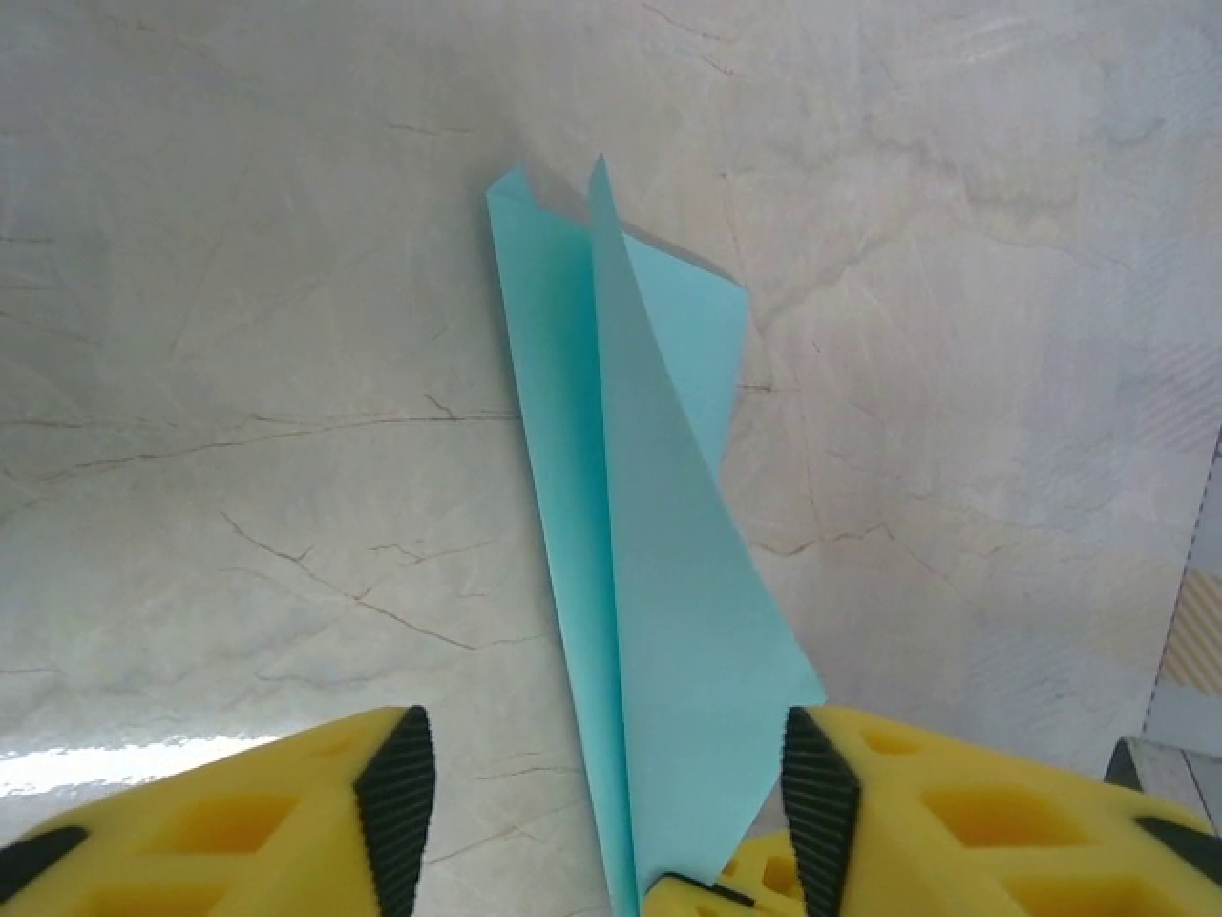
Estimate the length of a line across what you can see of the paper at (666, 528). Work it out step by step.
Real size ≈ 16.6 cm
Opposite edges: (599, 162), (727, 855)
Apparent size = √((727 − 599)² + (855 − 162)²) = 705 px
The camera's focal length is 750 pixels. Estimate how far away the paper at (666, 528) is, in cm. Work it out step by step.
Depth = focal length × real size ÷ apparent size = 750 × 16.6 ÷ 705 = 17.7 cm
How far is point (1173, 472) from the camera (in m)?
0.460
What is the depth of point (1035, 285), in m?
0.299
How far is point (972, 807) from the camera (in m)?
0.070
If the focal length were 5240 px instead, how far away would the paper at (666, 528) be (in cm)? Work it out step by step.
Depth = focal length × real size ÷ apparent size = 5240 × 16.6 ÷ 705 = 123.4 cm
